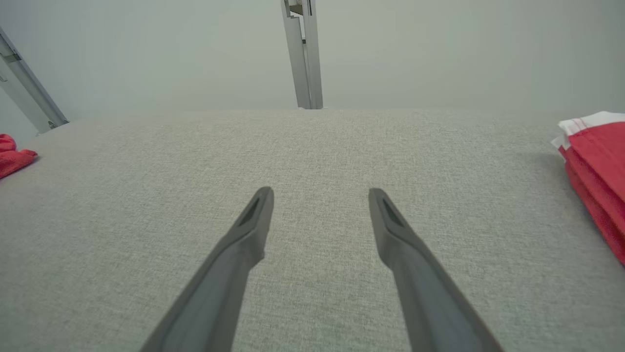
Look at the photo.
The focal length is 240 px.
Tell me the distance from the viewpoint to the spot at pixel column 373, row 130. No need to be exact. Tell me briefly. It's 0.31 m away.
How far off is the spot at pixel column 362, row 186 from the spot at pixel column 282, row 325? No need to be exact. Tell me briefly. roughly 0.13 m
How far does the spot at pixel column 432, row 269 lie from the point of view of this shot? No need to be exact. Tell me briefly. Maybe 0.07 m.
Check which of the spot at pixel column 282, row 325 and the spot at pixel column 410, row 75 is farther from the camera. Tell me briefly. I'd go with the spot at pixel column 410, row 75.
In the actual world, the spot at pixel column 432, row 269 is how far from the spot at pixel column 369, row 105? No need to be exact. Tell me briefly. The distance is about 0.63 m.
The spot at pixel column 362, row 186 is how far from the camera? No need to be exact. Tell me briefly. About 0.22 m from the camera.
